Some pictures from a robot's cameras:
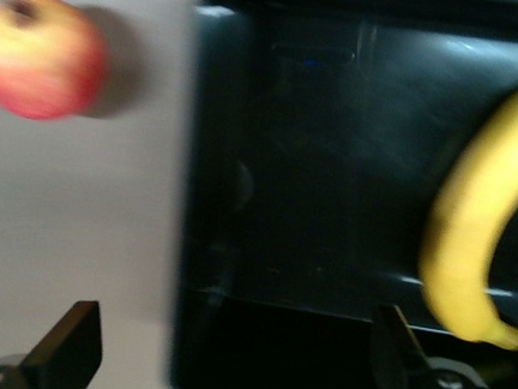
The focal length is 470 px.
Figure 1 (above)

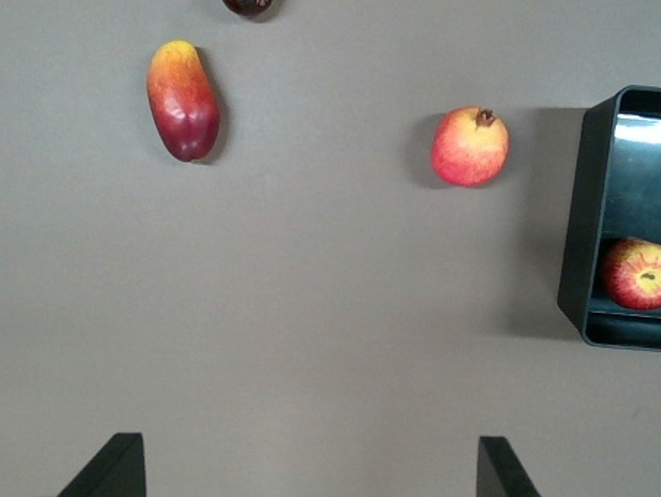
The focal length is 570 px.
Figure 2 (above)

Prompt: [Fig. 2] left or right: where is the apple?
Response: right

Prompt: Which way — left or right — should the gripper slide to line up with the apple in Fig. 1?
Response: left

